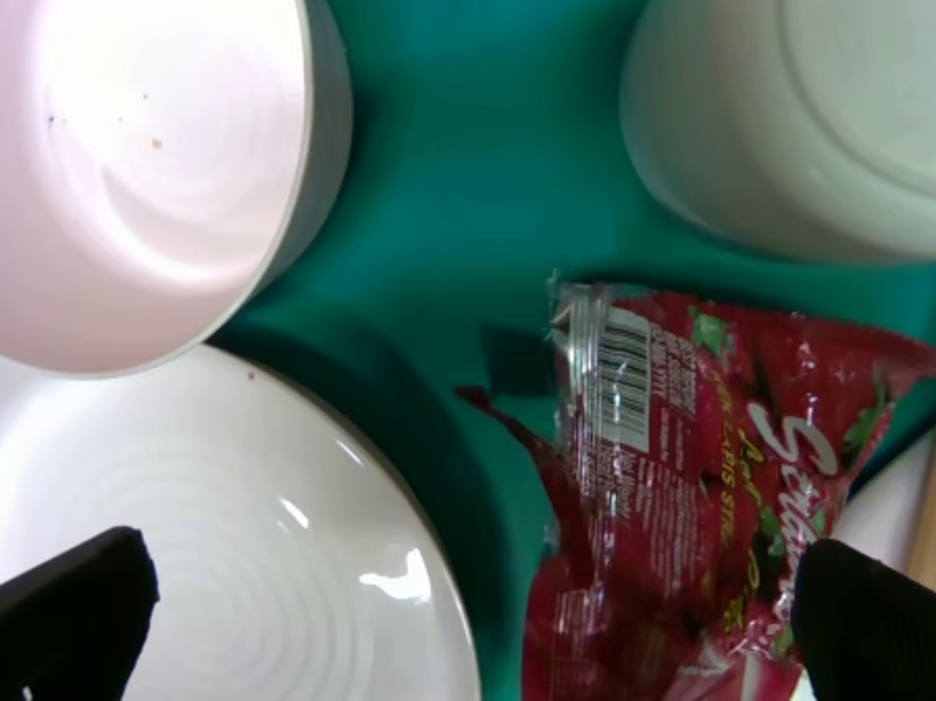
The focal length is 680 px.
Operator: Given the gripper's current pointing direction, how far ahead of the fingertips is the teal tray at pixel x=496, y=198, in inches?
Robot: around 3.5 in
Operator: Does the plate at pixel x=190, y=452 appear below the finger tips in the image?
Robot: no
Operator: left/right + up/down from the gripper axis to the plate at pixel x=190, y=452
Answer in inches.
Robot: left: 3.2 in, down: 1.8 in
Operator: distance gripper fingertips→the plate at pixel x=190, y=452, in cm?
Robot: around 12.9 cm
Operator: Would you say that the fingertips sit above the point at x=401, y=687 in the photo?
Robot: yes
